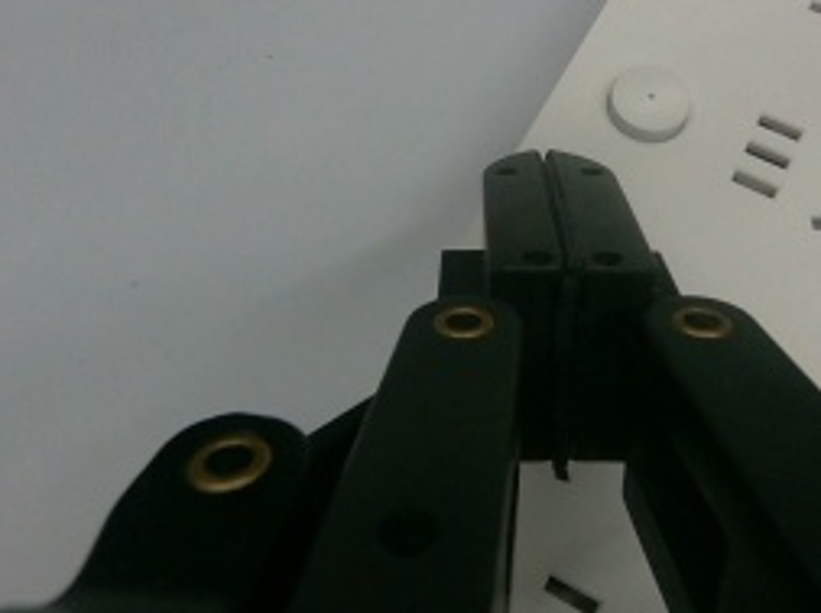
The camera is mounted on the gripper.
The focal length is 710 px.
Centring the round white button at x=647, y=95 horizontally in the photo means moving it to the left.
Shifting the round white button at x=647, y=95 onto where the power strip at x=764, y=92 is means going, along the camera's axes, 22mm right, 1mm up and 2mm forward.
